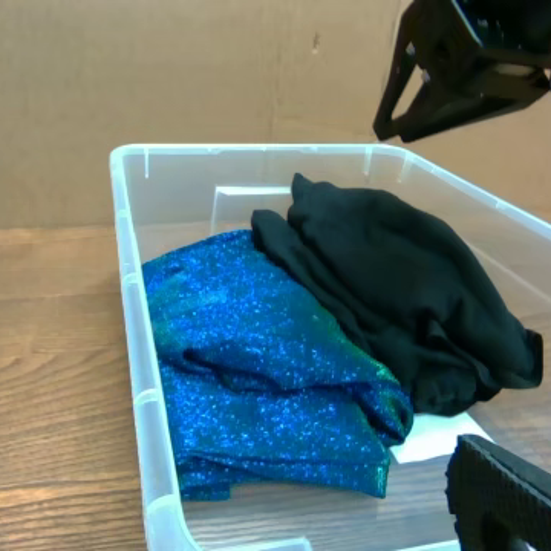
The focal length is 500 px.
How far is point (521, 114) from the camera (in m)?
0.671
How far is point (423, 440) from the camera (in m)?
0.327
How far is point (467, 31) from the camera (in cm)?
23.9
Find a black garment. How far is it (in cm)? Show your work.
Position in the image: (380, 259)
Edges: (294, 177), (500, 388)
Apparent size = sqrt((500 - 294)^2 + (388 - 177)^2) = 295 px
True size: about 22.6 cm
Depth = focal length * true size / apparent size = 500 * 22.6 / 295 = 38.3 cm
